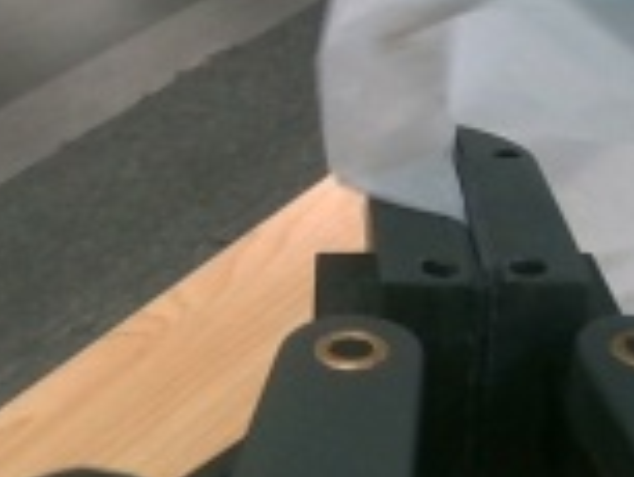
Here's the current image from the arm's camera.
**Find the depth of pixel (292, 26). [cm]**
170.2 cm from the camera.

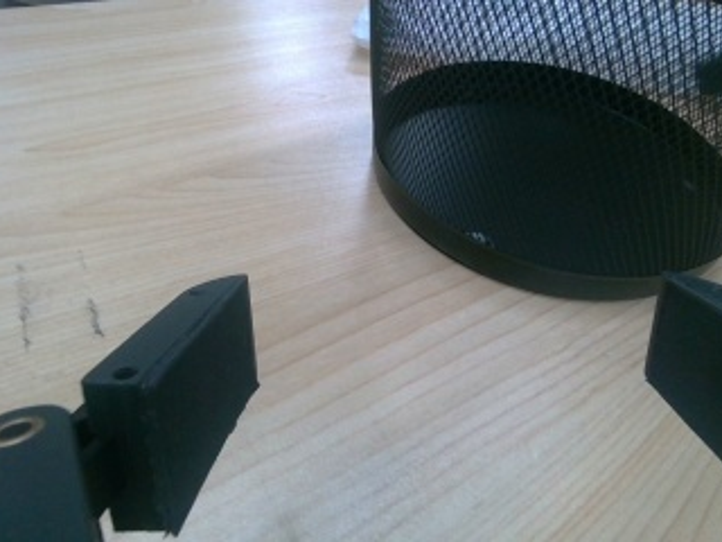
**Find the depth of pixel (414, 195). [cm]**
21.6 cm from the camera.

